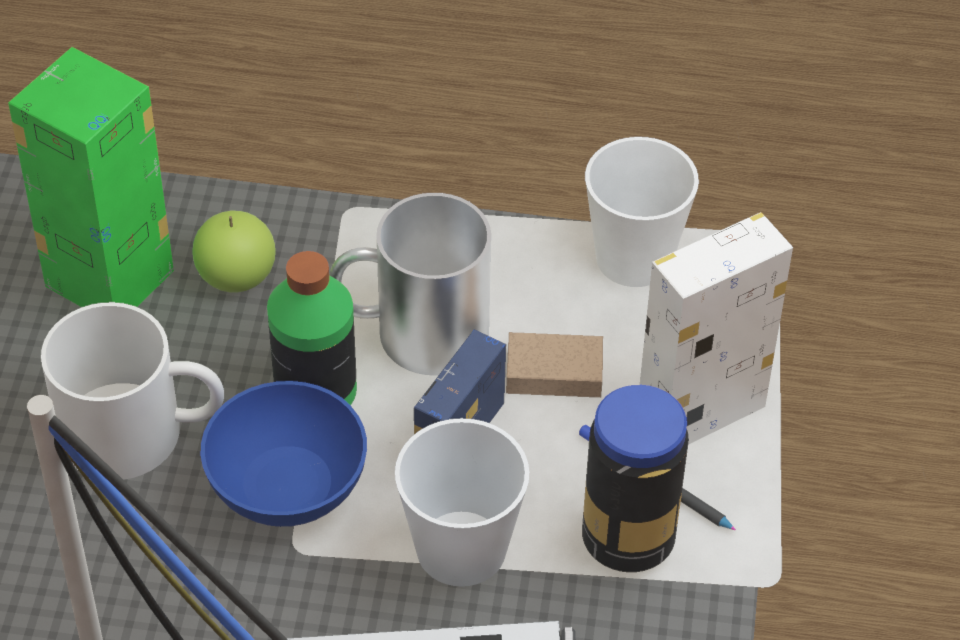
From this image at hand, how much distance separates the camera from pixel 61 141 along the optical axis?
5.429 feet

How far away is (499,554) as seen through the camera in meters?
1.629

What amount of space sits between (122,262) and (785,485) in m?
1.027

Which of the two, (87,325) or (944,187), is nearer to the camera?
(87,325)

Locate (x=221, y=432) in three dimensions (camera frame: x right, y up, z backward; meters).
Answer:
(-0.186, -0.081, -1.690)

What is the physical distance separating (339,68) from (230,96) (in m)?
0.143

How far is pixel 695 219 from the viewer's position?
2805 mm

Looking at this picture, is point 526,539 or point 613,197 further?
point 613,197

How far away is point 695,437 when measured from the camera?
1726 millimetres

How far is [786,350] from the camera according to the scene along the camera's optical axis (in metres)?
2.678

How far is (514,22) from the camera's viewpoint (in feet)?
9.903

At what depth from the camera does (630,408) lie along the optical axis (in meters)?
1.573

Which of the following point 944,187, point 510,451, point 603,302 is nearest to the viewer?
point 510,451

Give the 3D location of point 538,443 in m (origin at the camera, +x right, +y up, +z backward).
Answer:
(0.043, -0.091, -1.728)

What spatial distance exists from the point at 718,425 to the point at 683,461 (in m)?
0.160

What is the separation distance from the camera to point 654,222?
5.741 feet

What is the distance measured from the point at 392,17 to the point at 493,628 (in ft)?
5.123
